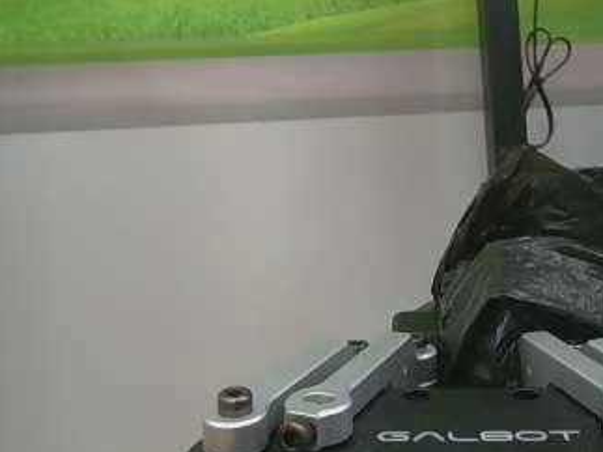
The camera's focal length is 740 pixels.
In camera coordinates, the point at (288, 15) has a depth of 95.5 cm.
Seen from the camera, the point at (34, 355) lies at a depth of 97.3 cm.
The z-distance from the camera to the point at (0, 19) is 96.9 cm.
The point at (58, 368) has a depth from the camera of 97.2 cm.
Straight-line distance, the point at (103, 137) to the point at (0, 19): 19.6 cm.
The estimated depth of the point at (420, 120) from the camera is 95.0 cm.
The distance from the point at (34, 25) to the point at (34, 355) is 41.0 cm.
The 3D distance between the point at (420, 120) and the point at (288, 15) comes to 22.0 cm.
